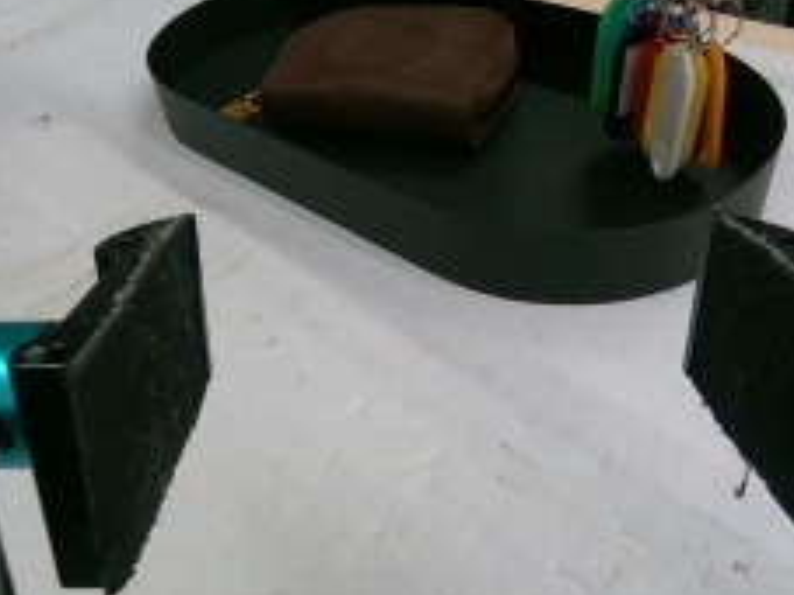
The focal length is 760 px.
[request] Depth estimate for the pouch, please. Round it. Answer in a sentence.
[reply] Seen from the camera, the pouch lies at a depth of 32 cm.
[request] Does the pouch fit in 4.9 cm of space side to side?
[reply] Nope.
[request] Quick check: how far is the tray @ (557, 257) from the coloured key tags @ (662, 82)? Round it. Answer in a sentence.
[reply] In the real scene, the tray and the coloured key tags are separated by 8 cm, point to point.
